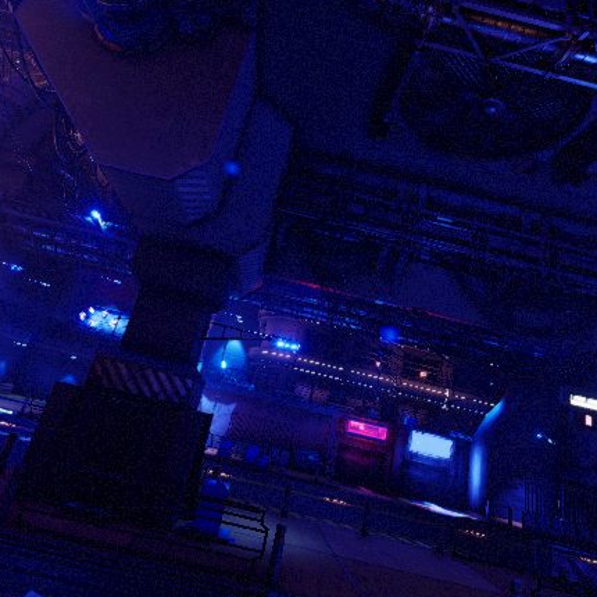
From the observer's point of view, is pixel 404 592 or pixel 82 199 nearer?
pixel 404 592

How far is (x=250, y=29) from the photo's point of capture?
10919 millimetres

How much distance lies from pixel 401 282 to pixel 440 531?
900cm

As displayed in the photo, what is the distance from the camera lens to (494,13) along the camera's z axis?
6.91 m

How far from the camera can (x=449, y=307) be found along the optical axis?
18.5 metres

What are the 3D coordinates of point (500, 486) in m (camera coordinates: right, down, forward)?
(15.01, 13.61, 35.11)

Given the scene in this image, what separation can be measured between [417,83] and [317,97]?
3.48m

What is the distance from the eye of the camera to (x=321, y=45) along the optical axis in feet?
37.7

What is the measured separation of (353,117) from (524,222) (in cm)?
812

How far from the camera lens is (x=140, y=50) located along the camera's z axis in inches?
406

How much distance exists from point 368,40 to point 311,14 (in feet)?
5.44

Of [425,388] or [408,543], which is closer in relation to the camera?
[408,543]

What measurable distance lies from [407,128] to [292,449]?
28.2 meters

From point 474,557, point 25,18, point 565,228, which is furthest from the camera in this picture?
point 474,557

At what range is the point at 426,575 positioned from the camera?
13.5 m

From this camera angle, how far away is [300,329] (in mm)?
43940

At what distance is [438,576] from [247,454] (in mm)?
18365

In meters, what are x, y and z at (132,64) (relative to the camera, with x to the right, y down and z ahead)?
(-4.11, -5.82, 10.32)

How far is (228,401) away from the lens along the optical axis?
36.4 meters

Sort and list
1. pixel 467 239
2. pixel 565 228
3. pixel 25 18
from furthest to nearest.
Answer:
pixel 565 228
pixel 467 239
pixel 25 18

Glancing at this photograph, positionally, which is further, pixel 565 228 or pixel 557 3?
pixel 565 228

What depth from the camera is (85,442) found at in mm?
12111

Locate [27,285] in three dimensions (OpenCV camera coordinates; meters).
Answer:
(-23.31, -1.39, 38.45)
